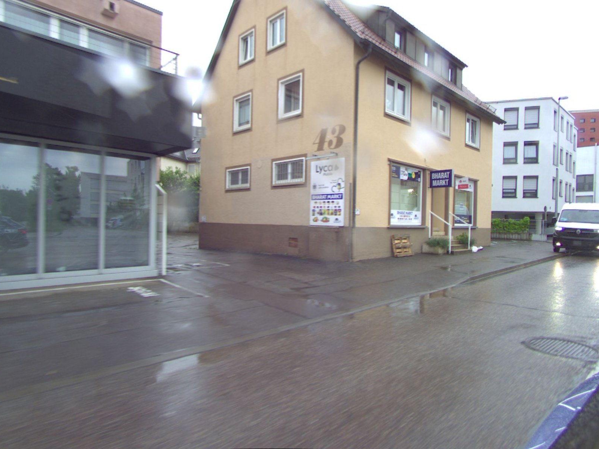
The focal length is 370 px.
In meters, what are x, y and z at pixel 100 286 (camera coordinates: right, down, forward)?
(-4.11, 1.23, 7.40)

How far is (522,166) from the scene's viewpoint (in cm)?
3241

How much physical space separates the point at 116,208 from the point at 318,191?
694 cm

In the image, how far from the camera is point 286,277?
9.36 m

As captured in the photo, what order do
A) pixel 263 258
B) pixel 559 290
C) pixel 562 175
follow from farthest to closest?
pixel 562 175
pixel 263 258
pixel 559 290

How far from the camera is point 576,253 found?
18708 mm

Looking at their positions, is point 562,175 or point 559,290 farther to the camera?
point 562,175

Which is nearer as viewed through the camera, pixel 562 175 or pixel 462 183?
pixel 462 183

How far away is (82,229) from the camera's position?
7791mm

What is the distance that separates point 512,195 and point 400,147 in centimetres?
2317

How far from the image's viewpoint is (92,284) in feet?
24.8

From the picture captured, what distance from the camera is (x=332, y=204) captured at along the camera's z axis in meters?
12.7

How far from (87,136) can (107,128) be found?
129 centimetres

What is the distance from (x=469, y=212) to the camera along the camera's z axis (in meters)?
20.2

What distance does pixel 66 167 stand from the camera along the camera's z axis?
7443 millimetres

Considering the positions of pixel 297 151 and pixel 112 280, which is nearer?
pixel 112 280

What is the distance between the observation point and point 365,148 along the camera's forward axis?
12.8 m

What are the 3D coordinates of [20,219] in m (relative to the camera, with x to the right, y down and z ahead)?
(-5.44, -0.09, 6.87)

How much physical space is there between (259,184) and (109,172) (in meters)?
7.86

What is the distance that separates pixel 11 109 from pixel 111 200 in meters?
2.85

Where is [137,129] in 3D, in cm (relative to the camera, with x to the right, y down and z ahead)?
(-322, -182, 714)

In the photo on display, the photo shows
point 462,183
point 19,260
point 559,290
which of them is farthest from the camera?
point 462,183

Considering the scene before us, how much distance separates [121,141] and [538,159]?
34.1 meters
